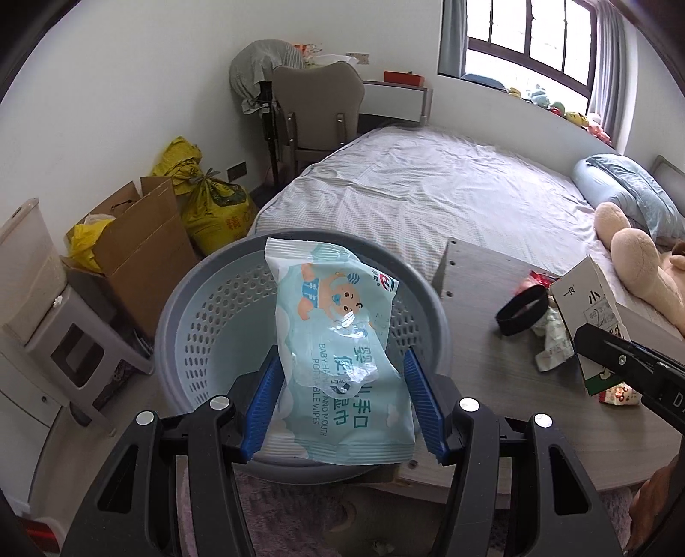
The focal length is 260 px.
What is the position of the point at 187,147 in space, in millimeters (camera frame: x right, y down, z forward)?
(-723, -672, 925)

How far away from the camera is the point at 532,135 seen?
1.139m

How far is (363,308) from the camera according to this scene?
0.123 meters

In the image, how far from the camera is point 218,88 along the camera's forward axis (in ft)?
3.175

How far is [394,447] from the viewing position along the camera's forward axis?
96 millimetres

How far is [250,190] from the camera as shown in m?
1.606

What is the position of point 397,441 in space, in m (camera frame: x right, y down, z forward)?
(0.023, 0.063, 0.097)

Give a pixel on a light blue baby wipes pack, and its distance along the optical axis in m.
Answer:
[343,360], 0.101 m

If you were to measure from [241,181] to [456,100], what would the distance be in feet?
4.874

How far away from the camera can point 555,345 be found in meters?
0.190

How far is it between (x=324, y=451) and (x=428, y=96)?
1.547 metres

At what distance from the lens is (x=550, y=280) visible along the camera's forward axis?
0.807ft

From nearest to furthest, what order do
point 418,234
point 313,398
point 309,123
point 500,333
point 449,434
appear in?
point 449,434 < point 313,398 < point 500,333 < point 418,234 < point 309,123

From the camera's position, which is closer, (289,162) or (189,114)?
(189,114)

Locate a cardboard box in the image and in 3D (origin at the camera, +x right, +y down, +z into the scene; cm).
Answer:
(137, 240), at (-68.9, -17.3, 66.9)

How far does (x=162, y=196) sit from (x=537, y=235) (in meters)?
1.169

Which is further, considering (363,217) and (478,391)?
(363,217)

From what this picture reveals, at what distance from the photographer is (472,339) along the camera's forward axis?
0.235 meters

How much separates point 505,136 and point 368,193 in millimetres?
1385

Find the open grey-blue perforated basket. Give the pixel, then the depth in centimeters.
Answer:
(206, 326), 26.6 centimeters
